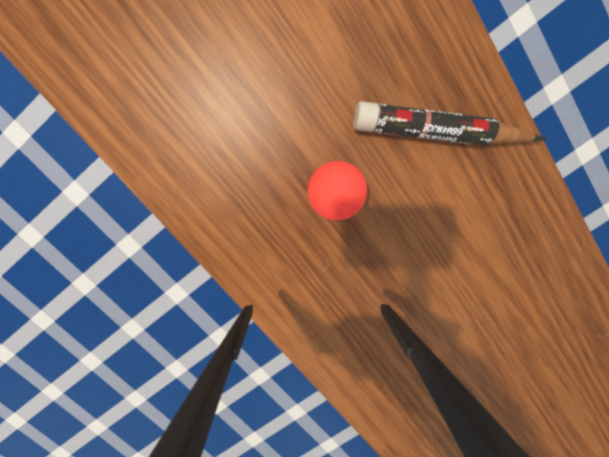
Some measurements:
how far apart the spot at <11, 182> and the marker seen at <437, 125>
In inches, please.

12.1 in

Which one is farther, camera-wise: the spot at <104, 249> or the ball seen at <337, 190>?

the spot at <104, 249>

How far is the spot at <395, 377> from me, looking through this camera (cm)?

23.8 cm

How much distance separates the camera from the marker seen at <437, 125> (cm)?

16.8 cm

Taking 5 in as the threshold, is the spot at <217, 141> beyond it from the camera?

yes

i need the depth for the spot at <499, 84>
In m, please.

0.180 m

